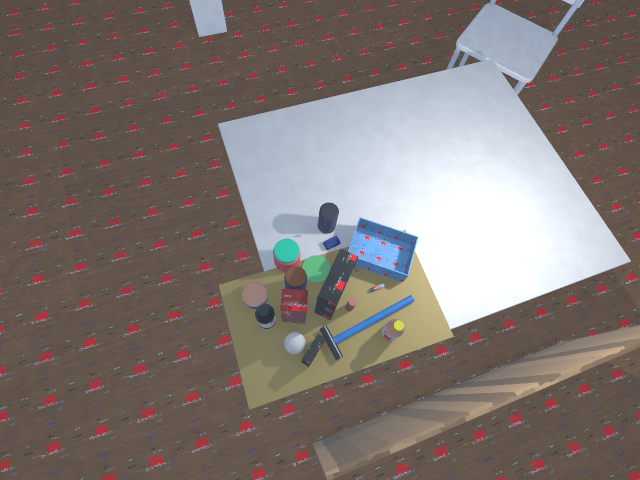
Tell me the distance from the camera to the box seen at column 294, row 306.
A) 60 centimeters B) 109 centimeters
B

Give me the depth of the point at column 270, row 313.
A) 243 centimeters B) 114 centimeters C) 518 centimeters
B

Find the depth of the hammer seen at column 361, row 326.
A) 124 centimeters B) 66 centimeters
A

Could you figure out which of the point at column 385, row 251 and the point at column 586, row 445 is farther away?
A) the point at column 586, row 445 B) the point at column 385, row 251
A

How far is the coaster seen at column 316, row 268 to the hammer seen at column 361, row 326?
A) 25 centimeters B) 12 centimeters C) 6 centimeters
A

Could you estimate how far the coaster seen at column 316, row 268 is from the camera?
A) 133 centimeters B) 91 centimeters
A

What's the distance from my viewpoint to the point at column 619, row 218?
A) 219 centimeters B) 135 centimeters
A

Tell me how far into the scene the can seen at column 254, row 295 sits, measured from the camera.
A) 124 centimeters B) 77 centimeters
A

